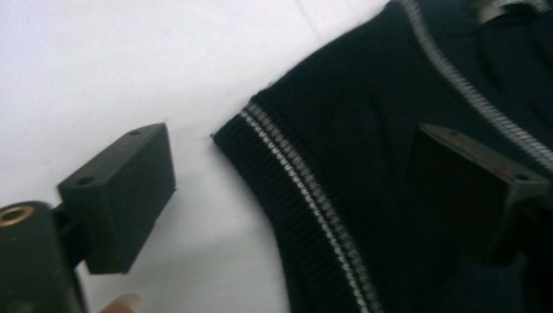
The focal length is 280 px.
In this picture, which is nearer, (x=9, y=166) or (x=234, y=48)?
(x=9, y=166)

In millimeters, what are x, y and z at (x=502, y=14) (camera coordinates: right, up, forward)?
(146, 92, 182)

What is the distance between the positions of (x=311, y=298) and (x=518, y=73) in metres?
0.173

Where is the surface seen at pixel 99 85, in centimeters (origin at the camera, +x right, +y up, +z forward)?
(-7.2, 2.9, 11.4)

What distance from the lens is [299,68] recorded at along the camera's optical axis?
5.38 inches

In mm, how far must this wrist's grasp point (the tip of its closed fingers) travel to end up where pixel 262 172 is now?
16

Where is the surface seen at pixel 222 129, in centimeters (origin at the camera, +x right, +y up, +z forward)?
(-2.2, 1.1, 11.6)

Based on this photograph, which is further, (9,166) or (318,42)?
(318,42)

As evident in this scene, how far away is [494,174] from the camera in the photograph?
0.222ft

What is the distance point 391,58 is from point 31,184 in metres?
0.170

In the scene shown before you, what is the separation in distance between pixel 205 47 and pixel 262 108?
4.2cm

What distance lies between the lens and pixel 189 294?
0.091m

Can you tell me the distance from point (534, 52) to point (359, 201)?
0.539ft

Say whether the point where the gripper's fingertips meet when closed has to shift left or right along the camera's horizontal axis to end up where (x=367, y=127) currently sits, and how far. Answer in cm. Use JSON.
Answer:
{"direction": "right", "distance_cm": 3.5}

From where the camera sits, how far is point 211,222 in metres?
0.101

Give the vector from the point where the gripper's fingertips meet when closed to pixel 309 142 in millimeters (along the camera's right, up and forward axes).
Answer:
(8, 1, 5)

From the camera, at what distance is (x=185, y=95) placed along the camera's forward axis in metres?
0.119

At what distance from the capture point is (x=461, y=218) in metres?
0.077

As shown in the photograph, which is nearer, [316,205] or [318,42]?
[316,205]

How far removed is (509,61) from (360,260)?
15.5 centimetres

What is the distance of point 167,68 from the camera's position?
12.3 cm

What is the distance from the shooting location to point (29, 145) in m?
0.100

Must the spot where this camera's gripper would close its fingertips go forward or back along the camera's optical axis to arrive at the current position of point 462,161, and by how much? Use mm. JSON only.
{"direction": "back", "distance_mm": 31}

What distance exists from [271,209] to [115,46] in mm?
97

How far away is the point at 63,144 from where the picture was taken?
10.2cm
